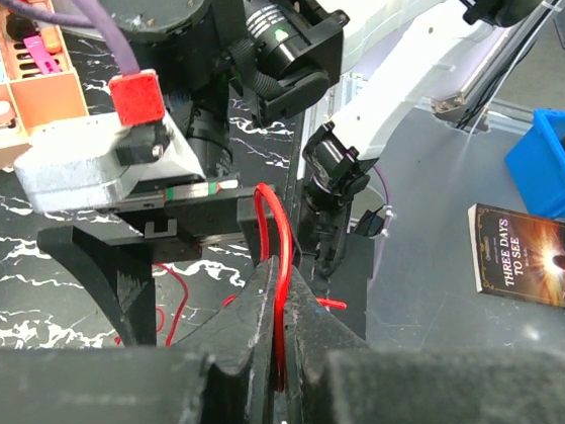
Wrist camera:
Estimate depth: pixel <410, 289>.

The range from the camera to pixel <410, 289> is 24.5 inches.

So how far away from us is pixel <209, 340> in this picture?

From where the picture was taken, pixel <209, 340> is about 3.1 inches away.

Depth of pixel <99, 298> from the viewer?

The distance between the lens and pixel <99, 298> is 10.1 inches.

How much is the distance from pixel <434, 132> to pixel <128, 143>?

From pixel <434, 132> to pixel <128, 143> it is 28.3 inches.

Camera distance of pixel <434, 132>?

In this image, the depth of pixel <434, 132> is roughly 31.4 inches.

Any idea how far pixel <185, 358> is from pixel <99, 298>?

As the crow flies, pixel <185, 358> to pixel <99, 298> is 9.8 inches.

